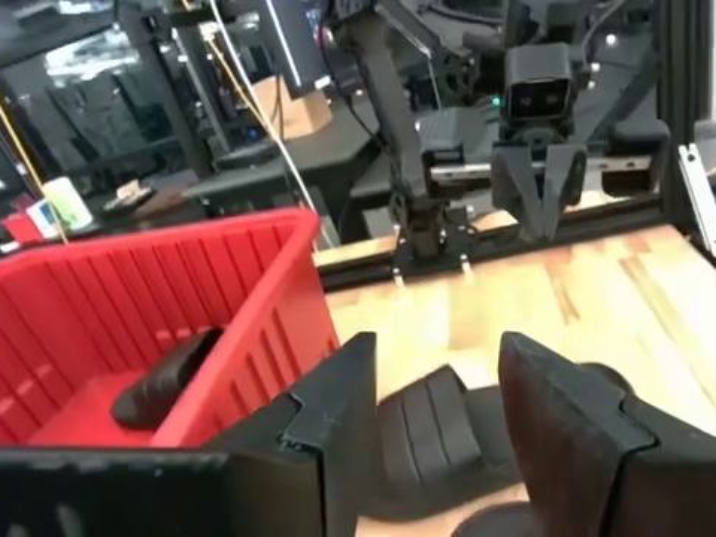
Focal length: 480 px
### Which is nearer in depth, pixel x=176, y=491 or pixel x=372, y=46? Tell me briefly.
I'd say pixel x=176, y=491.

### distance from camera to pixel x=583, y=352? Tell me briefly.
The camera is 53.2 cm from pixel x=583, y=352.

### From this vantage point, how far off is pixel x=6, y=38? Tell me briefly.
391.4 cm.

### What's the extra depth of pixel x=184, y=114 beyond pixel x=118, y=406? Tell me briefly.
62.2 cm.

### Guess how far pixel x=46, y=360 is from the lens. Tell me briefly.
Roughly 70.0 cm from the viewpoint.

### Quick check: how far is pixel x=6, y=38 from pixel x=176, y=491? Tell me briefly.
Just about 503.7 cm.

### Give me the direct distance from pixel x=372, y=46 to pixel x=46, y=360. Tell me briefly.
Approximately 61.5 cm.

